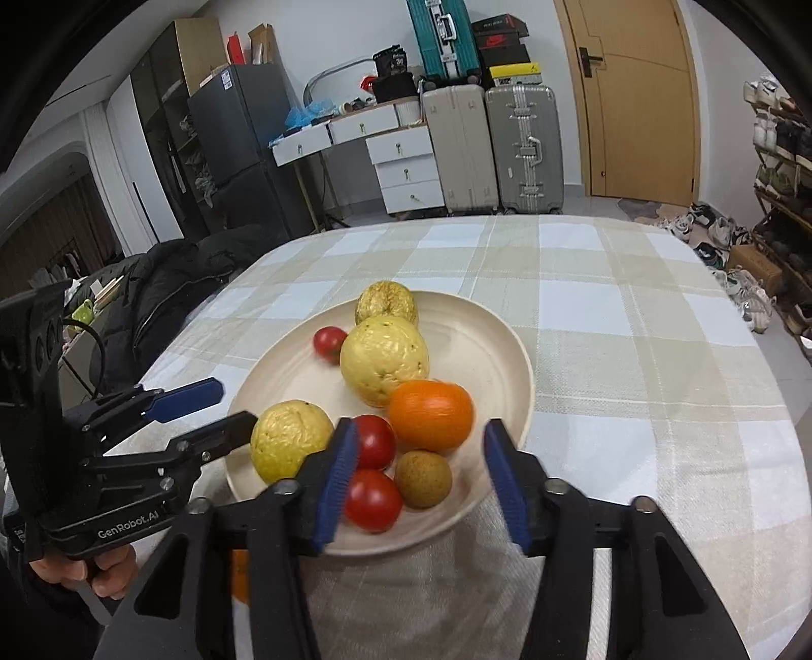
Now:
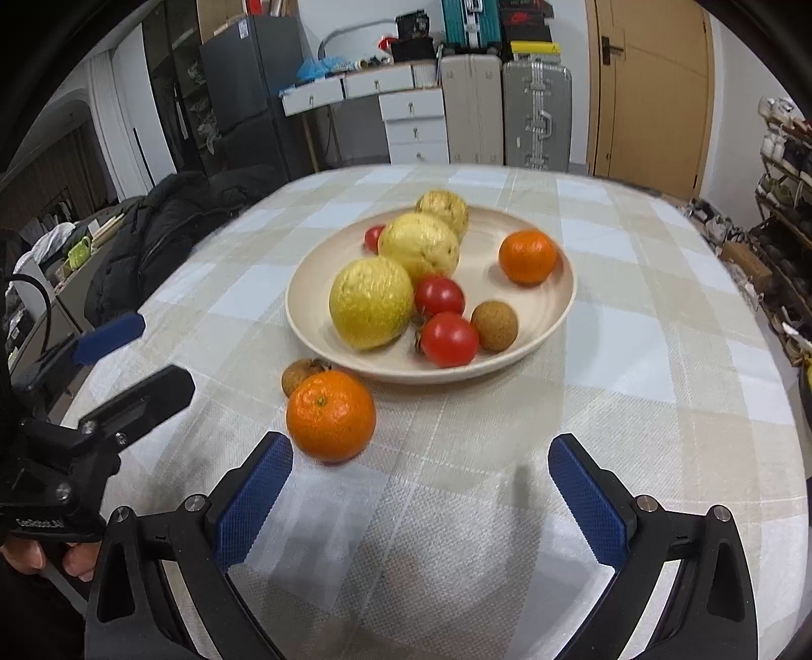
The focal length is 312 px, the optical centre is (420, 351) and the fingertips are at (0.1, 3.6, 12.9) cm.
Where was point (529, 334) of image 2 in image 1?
[471, 478]
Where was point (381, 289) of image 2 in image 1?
[289, 451]
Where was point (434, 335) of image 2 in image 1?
[352, 498]
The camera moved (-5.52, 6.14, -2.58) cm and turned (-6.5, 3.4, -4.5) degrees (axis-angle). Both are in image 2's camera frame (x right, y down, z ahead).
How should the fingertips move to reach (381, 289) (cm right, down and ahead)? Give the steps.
Match in image 1: (289, 451)
Lens distortion: too large to triangulate
Estimated depth ≈ 16.7 cm
Right of the camera = (x − centre x) × depth / focal length = (381 − 420) × 16.7 / 312 = -2.1 cm
Down from the camera = (y − centre y) × depth / focal length = (289 − 351) × 16.7 / 312 = -3.3 cm
Offset = (right, down, depth) − fingertips = (-2.1, -3.3, 16.7) − (0.1, 3.6, 12.9) = (-2.2, -6.9, 3.8) cm
Between the fingers? no
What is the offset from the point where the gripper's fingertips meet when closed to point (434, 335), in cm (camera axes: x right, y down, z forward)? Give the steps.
Match in image 1: (352, 498)
Lens distortion: too large to triangulate
Estimated depth ≈ 16.5 cm
Right of the camera = (x − centre x) × depth / focal length = (434 − 420) × 16.5 / 312 = 0.7 cm
Down from the camera = (y − centre y) × depth / focal length = (335 − 351) × 16.5 / 312 = -0.8 cm
Offset = (right, down, depth) − fingertips = (0.7, -0.8, 16.5) − (0.1, 3.6, 12.9) = (0.6, -4.4, 3.6) cm
Between the fingers? no
